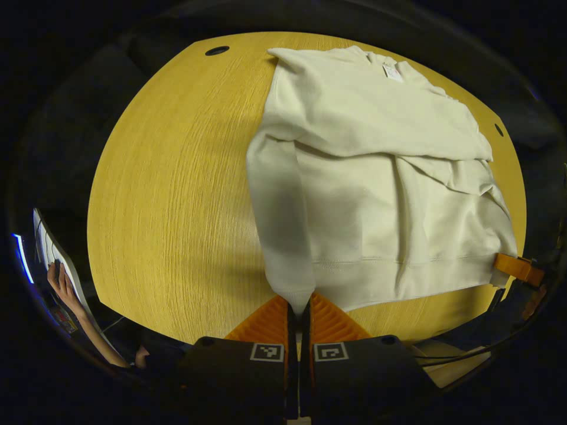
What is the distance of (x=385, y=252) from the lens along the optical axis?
0.144 meters

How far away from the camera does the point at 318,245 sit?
0.140 metres

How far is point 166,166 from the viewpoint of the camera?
5.75 inches

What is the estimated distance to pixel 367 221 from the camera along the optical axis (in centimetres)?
14.1

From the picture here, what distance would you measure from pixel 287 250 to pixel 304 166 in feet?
0.240

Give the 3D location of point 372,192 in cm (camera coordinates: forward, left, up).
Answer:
(14.2, -7.3, 1.9)

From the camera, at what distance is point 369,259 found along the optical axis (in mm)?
141

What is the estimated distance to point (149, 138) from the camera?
0.145m

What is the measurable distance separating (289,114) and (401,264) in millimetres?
176

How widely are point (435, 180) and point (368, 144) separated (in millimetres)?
91

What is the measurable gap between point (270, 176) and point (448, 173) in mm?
183

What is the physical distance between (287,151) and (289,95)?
0.063 meters

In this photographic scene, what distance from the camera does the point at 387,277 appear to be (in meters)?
0.141

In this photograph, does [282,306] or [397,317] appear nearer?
[282,306]

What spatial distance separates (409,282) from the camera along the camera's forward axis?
0.455 feet

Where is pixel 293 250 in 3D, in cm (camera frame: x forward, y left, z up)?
(12.9, -0.7, -3.0)

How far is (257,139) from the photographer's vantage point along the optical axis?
0.129 meters

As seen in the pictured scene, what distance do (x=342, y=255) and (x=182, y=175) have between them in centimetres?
15.5

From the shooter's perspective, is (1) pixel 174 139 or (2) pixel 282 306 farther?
(1) pixel 174 139

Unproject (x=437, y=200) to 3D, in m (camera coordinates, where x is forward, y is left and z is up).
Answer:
(0.145, -0.156, 0.015)
